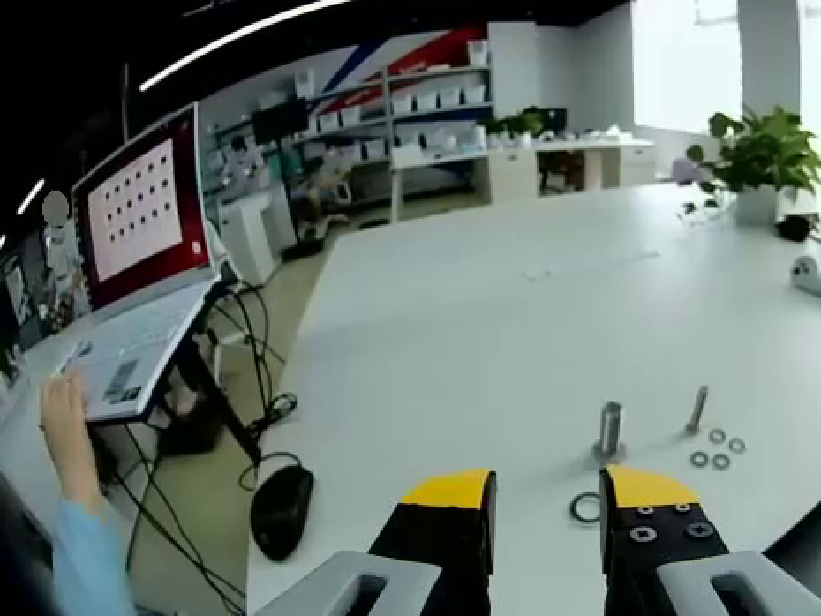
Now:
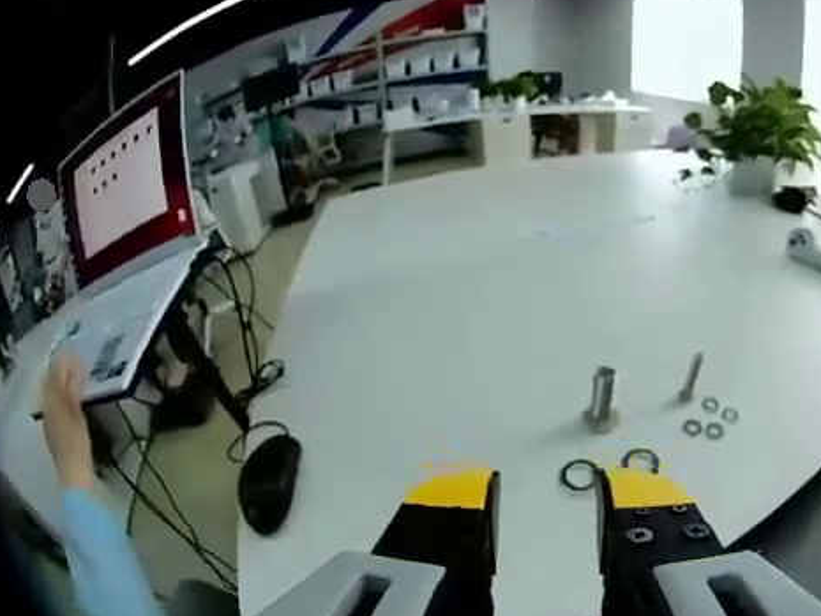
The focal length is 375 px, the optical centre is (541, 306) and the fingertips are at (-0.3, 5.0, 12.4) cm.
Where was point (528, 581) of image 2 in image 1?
[536, 606]
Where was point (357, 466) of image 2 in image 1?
[369, 497]
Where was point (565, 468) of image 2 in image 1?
[575, 501]
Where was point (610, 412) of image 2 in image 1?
[617, 446]
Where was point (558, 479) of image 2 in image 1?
[568, 511]
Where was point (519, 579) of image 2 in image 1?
[527, 602]
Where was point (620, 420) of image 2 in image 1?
[628, 454]
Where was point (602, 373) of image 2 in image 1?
[610, 408]
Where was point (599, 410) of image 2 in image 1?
[607, 444]
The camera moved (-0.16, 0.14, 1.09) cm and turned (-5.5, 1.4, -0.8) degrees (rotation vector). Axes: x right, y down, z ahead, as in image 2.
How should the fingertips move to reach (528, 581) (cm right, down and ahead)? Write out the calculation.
Same point in image 1: (536, 606)
Lens distortion: too large to triangulate
Estimated depth ≈ 22.3 cm
Right of the camera ≈ -1.0 cm
Down from the camera ≈ 20.4 cm
Offset = (right, down, depth) − fingertips = (-1.0, 20.4, 22.3) − (-0.3, 5.0, 12.4) = (-0.7, 15.4, 9.9) cm
Would the fingertips close on that exact spot? no
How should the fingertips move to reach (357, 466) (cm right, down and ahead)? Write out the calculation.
Same point in image 1: (369, 497)
Lens distortion: too large to triangulate
Estimated depth ≈ 30.3 cm
Right of the camera ≈ -17.6 cm
Down from the camera ≈ 15.3 cm
Offset = (right, down, depth) − fingertips = (-17.6, 15.3, 30.3) − (-0.3, 5.0, 12.4) = (-17.3, 10.3, 17.9) cm
Would the fingertips close on that exact spot? no
